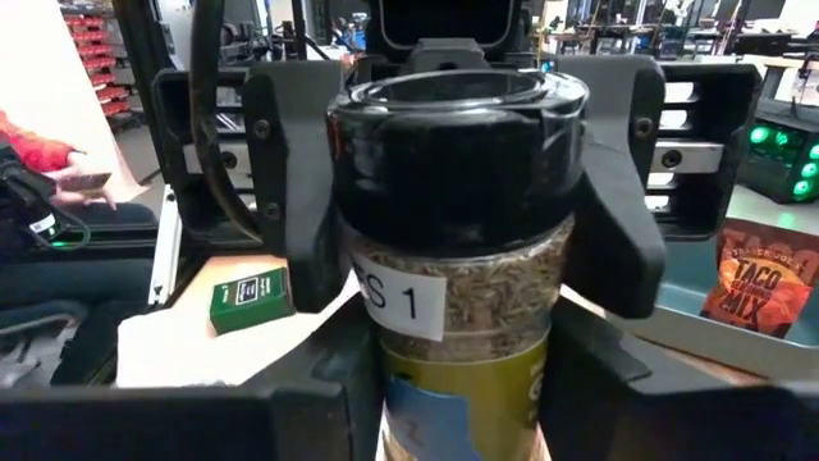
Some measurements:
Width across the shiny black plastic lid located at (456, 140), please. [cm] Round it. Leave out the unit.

4

